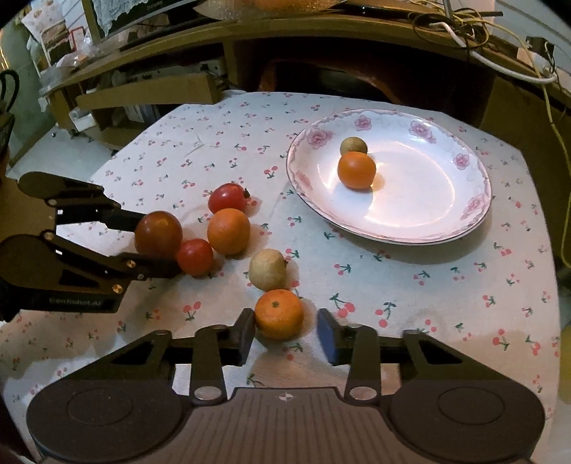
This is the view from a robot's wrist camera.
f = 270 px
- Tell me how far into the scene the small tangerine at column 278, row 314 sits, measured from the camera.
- 5.1 in from the camera.
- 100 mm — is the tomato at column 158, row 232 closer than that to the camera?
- no
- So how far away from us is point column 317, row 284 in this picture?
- Somewhere near 7.1 in.
